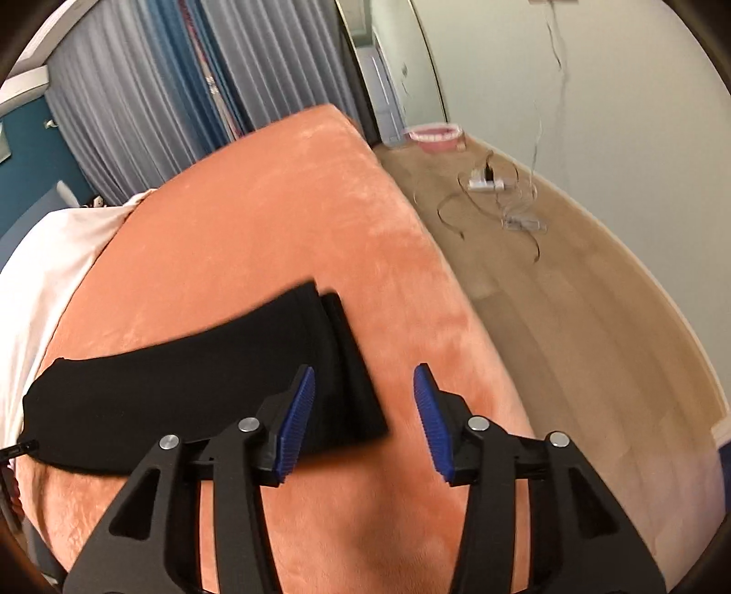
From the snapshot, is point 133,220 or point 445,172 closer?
point 133,220

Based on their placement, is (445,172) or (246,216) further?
(445,172)

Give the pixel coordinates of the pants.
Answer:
(192, 375)

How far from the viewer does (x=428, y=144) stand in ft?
4.923

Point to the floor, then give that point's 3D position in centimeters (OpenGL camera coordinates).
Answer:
(571, 293), at (60.4, 2.4, -65.5)

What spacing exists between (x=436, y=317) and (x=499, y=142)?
1.496 m

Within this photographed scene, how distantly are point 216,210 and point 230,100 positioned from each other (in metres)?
1.669

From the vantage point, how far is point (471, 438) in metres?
0.070

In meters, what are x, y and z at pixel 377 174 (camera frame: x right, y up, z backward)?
(0.016, 0.153, -0.315)

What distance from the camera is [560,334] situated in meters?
0.593

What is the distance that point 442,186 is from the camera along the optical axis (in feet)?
3.981

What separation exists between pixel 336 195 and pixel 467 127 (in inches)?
65.43

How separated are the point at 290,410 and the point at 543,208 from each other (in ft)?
3.879

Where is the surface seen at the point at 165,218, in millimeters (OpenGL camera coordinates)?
(-493, 205, -548)

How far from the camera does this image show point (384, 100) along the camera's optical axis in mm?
1638

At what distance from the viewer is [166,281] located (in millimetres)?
298

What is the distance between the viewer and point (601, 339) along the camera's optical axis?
0.536 m

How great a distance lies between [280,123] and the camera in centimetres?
109.7

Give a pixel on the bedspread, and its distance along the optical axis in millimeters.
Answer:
(283, 201), 331 millimeters

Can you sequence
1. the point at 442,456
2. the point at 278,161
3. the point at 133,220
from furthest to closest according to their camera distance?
1. the point at 133,220
2. the point at 278,161
3. the point at 442,456
